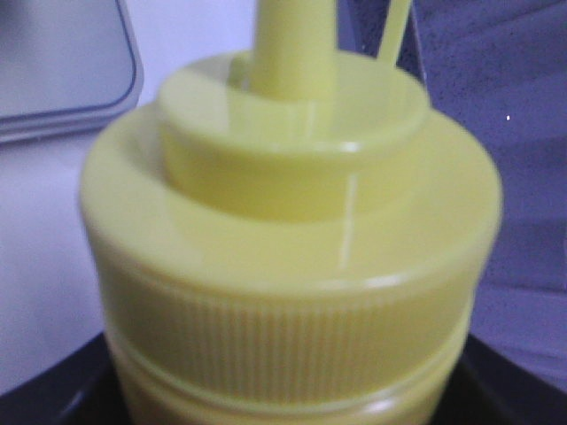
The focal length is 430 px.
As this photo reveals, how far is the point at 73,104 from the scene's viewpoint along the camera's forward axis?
0.579 feet

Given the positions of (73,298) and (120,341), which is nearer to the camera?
(120,341)

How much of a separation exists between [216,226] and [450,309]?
38 millimetres

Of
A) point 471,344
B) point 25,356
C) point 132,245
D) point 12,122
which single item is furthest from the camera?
point 25,356

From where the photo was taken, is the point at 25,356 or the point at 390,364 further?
the point at 25,356

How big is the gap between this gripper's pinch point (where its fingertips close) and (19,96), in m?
0.13

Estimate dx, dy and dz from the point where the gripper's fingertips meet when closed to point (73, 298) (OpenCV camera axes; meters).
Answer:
(-0.101, 0.013, 0.088)

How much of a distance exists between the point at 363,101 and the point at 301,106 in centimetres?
1.2

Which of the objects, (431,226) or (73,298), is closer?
(431,226)

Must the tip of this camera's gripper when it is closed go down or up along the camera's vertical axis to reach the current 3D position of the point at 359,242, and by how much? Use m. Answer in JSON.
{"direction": "up", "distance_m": 0.027}

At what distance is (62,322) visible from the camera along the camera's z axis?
0.662 ft

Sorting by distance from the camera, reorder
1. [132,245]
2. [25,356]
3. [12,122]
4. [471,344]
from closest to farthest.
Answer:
[132,245], [471,344], [12,122], [25,356]

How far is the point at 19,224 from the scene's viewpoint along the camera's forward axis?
19.1 cm

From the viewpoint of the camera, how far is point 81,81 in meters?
0.18

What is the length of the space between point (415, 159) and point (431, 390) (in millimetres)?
37

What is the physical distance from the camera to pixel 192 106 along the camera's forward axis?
0.06 meters

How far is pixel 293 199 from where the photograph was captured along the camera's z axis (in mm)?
59

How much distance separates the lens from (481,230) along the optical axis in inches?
2.63

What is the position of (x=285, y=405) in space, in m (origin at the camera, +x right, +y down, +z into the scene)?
(0.000, 0.028, 0.061)

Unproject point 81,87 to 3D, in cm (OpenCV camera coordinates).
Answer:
(-8.4, -4.7, 17.9)

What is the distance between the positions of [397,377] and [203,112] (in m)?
0.05

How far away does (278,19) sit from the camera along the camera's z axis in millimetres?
61

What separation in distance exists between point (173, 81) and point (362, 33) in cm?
23.5

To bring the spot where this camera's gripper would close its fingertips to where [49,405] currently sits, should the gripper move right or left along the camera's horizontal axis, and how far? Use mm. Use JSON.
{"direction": "left", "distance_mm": 33}

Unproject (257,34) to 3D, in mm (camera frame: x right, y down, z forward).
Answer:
(-4, -25, 65)

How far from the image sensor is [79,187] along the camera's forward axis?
214mm

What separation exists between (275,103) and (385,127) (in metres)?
0.02
